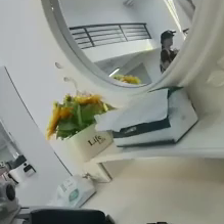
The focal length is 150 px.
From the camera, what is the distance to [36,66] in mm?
825

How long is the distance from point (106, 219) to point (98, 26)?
17.751 ft

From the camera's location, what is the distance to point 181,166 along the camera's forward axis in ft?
0.96

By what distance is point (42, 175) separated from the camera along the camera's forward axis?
5.095 feet

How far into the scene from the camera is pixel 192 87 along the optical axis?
24.8 cm

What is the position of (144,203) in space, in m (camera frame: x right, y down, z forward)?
(0.055, 0.169, 0.252)

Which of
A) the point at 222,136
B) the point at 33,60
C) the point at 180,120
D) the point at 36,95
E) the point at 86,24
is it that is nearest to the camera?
the point at 222,136

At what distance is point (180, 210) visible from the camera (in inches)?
7.29

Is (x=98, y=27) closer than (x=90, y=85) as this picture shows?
No

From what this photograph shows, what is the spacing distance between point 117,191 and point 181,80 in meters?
0.29

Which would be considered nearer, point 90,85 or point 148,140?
point 148,140

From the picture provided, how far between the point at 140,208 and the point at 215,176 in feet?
0.49

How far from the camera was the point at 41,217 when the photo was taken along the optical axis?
159 mm

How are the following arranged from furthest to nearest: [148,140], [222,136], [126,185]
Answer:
1. [126,185]
2. [148,140]
3. [222,136]

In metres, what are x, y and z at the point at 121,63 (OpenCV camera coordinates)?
(0.238, -1.424, 4.682)

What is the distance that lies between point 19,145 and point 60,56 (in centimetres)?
133.5

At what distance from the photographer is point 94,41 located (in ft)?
15.37

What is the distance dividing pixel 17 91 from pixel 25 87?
422mm

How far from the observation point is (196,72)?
0.746 ft

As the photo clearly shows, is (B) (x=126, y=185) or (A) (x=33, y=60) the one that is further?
(A) (x=33, y=60)

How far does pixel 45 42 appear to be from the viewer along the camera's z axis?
559 mm

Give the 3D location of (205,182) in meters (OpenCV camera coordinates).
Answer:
(0.153, 0.115, 0.207)

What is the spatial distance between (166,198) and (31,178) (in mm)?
1781
